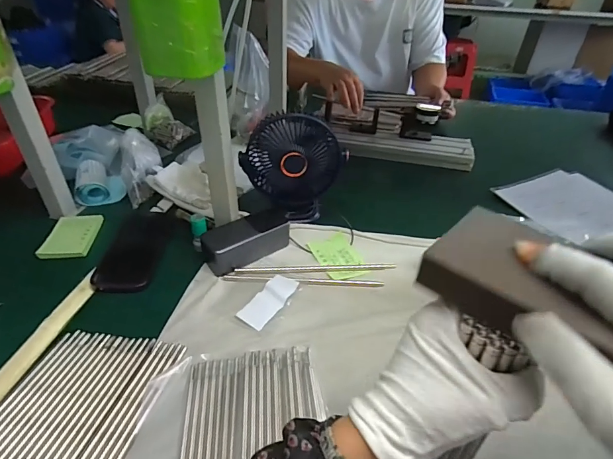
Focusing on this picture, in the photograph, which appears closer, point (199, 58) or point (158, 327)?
point (199, 58)

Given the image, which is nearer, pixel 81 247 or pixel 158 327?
pixel 158 327

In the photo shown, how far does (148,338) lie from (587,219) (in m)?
0.80

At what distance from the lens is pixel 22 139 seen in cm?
57.0

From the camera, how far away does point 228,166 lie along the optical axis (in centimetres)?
54.3

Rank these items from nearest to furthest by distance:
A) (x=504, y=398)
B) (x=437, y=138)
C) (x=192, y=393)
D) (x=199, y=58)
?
1. (x=504, y=398)
2. (x=199, y=58)
3. (x=192, y=393)
4. (x=437, y=138)

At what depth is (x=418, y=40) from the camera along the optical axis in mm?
1255

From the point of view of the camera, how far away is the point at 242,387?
420 mm

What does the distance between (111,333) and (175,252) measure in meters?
0.15

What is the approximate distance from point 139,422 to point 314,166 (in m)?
0.42

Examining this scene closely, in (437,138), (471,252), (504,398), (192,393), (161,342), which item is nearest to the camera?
(504,398)

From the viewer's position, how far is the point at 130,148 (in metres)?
0.70

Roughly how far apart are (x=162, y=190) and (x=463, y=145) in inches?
25.38

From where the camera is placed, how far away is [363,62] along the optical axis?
1.26 meters

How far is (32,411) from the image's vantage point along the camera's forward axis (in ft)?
1.34

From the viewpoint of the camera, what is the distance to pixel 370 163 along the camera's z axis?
3.241 ft

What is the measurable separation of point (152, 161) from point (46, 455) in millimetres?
511

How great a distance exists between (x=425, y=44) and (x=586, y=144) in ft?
1.87

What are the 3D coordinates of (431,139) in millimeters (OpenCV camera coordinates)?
(290, -209, 893)

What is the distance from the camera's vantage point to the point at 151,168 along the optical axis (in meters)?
0.73

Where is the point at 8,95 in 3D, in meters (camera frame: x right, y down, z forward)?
(-0.412, -0.185, 0.533)

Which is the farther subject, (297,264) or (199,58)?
(297,264)

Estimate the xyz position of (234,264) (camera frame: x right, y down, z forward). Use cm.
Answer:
(-10.7, 5.2, 57.3)
